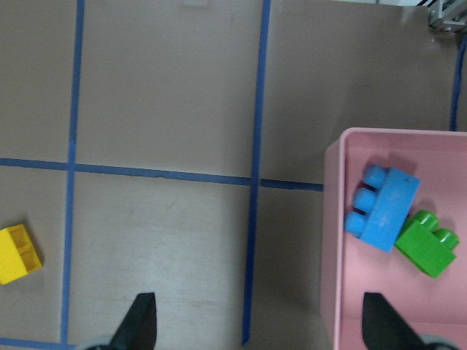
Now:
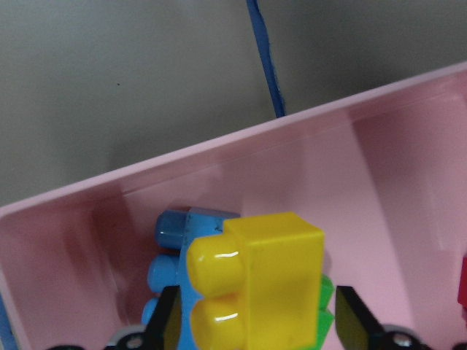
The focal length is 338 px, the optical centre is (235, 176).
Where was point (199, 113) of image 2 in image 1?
[405, 118]
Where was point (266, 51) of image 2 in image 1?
[456, 97]
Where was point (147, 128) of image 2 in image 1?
[372, 116]
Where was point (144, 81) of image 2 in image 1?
[381, 89]
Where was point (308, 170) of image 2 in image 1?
[456, 174]
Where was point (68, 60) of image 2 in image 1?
[343, 63]
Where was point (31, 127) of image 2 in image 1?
[308, 92]
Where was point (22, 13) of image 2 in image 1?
[328, 29]
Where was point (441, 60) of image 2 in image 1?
out of view
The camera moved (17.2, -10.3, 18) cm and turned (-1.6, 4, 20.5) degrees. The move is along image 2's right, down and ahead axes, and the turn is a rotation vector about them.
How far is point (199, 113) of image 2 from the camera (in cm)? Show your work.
In image 1: (405, 118)
Lens distortion: small
Corrected for the turn = (405, 118) rotated by (1.6, -4, -20.5) degrees = (346, 60)
Parallax in x = 346 - 199 = 147 px
Pixels from centre = 346 - 235 = 111 px
Depth = (focal length × move right - pixels from centre × move ahead) / parallax = (338 × 17.2 - 111 × 18) / 147 = (5813.6 - 1998) / 147 = 3815.6 / 147 = 26.0 cm
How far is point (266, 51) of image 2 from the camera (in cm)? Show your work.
In image 1: (456, 97)
Lens distortion: small
Corrected for the turn = (456, 97) rotated by (1.6, -4, -20.5) degrees = (385, 24)
Parallax in x = 385 - 266 = 119 px
Pixels from centre = 385 - 235 = 150 px
Depth = (focal length × move right - pixels from centre × move ahead) / parallax = (338 × 17.2 - 150 × 18) / 119 = (5813.6 - 2700) / 119 = 3113.6 / 119 = 26.2 cm
